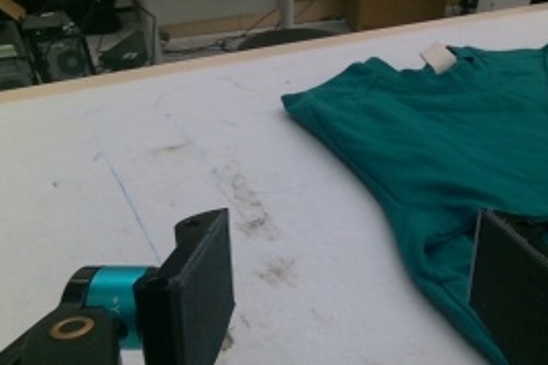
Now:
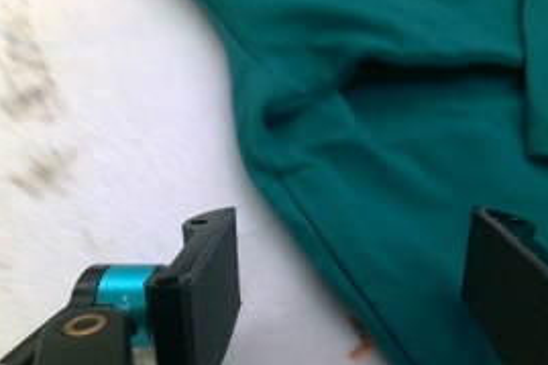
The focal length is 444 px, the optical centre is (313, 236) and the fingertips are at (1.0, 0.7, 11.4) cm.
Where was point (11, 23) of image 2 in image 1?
[233, 177]
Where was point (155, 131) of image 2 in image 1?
[343, 250]
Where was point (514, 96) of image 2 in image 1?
out of view
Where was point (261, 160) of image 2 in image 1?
[428, 273]
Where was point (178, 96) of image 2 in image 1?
[353, 229]
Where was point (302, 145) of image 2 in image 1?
[450, 265]
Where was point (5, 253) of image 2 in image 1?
[264, 319]
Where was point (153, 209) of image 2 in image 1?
[353, 299]
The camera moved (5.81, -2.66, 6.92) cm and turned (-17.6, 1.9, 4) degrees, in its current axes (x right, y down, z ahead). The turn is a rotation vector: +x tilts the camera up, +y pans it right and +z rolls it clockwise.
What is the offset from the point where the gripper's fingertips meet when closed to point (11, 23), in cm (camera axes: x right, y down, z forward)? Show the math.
Match in image 1: (233, 177)
Lens distortion: small
With the camera's turn undone = (233, 177) rotated by (17.6, -1.9, -4) degrees = (200, 34)
Disparity in x = 200 − 11 = 189 px
Pixels from centre = 200 − 313 = -113 px
Depth = (focal length × move right − pixels from centre × move ahead) / disparity = (444 × 5.81 − (-113) × 6.92) / 189 = (2579.64 − (-781.96)) / 189 = 3361.6 / 189 = 17.8 cm
Right of the camera ≈ -12.3 cm
Down from the camera ≈ -8.7 cm
Offset = (right, down, depth) − fingertips = (-12.3, -8.7, 17.8) − (1.0, 0.7, 11.4) = (-13.3, -9.4, 6.4) cm
Between the fingers? no
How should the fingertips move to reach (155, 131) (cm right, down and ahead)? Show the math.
Match in image 1: (343, 250)
Lens distortion: small
With the camera's turn undone = (343, 250) rotated by (17.6, -1.9, -4) degrees = (325, 109)
Disparity in x = 325 − 155 = 170 px
Pixels from centre = 325 − 313 = 12 px
Depth = (focal length × move right − pixels from centre × move ahead) / disparity = (444 × 5.81 − 12 × 6.92) / 170 = (2579.64 − 83.04) / 170 = 2496.6 / 170 = 14.7 cm
Right of the camera = (x − centre x) × depth / focal length = (155 − 313) × 14.7 / 444 = -5.2 cm
Down from the camera = (y − centre y) × depth / focal length = (131 − 236) × 14.7 / 444 = -3.5 cm
Offset = (right, down, depth) − fingertips = (-5.2, -3.5, 14.7) − (1.0, 0.7, 11.4) = (-6.2, -4.2, 3.3) cm
Between the fingers? no
